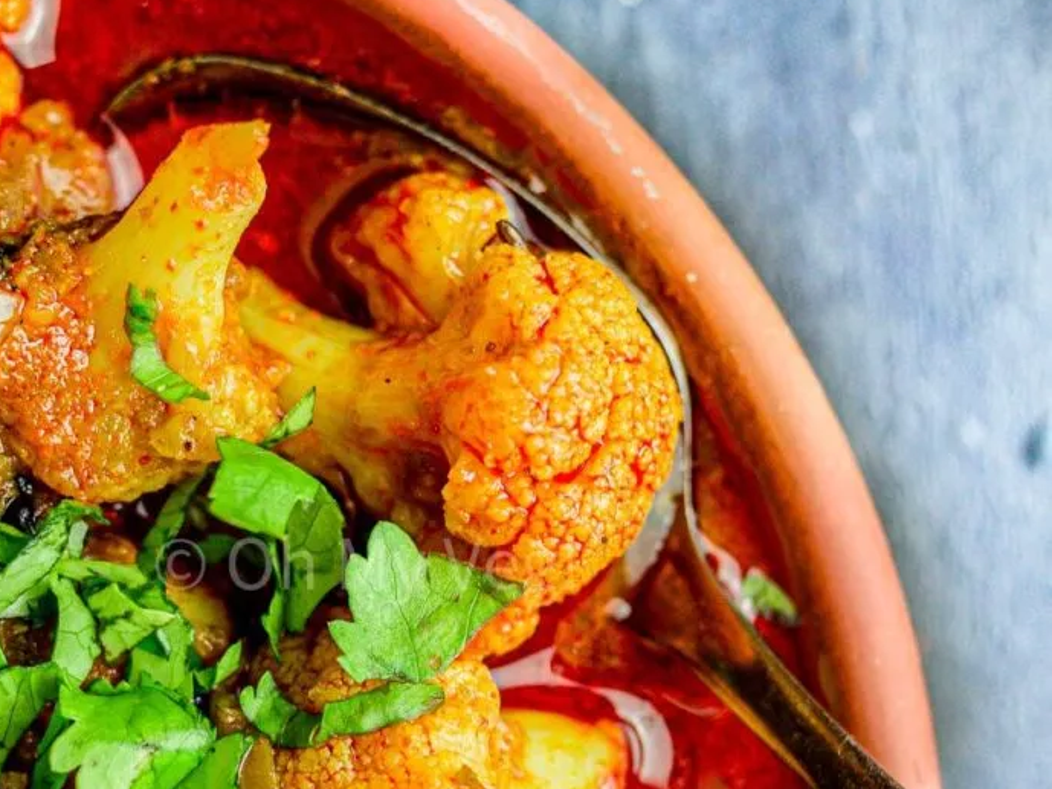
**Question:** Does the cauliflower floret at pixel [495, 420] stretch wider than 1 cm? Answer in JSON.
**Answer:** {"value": true}

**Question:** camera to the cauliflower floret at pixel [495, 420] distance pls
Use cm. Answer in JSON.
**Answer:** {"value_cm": 22.0}

